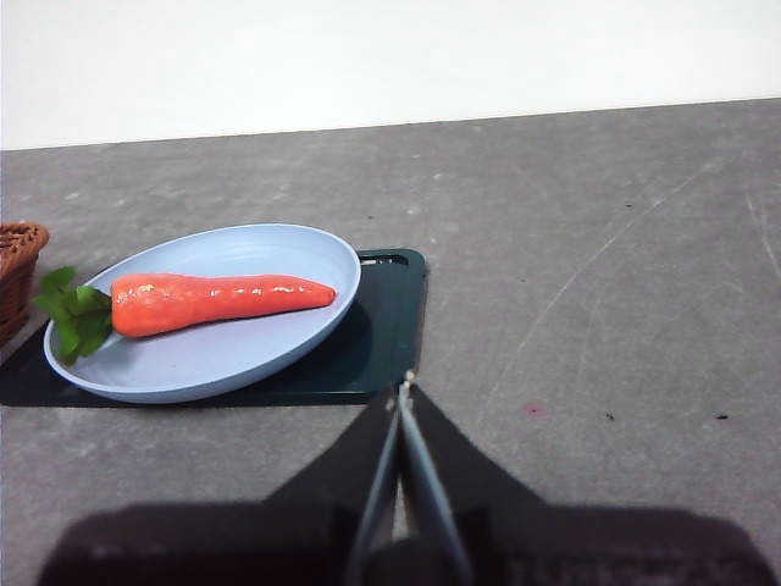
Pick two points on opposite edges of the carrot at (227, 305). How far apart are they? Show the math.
Physical size ≈ 12.7 cm
Opposite edges: (112, 305), (325, 305)
Apparent size = 325 - 112 = 213 px
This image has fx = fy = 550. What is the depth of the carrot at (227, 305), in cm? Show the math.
Depth = focal length * physical size / apparent size = 550 * 12.7 / 213 = 32.8 cm
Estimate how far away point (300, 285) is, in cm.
36.0
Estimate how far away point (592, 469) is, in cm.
25.0
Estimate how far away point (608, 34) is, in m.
0.639
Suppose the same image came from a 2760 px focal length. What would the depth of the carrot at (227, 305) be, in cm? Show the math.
Depth = focal length * physical size / apparent size = 2760 * 12.7 / 213 = 164.6 cm
